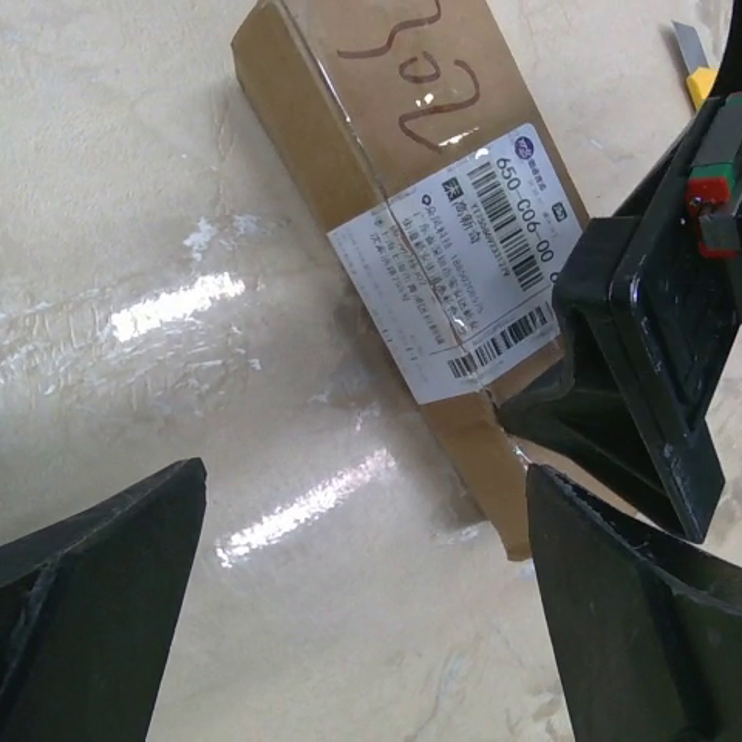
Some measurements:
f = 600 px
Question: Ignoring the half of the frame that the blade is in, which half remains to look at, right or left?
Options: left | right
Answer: left

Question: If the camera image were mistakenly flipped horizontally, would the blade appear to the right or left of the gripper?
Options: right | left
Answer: left

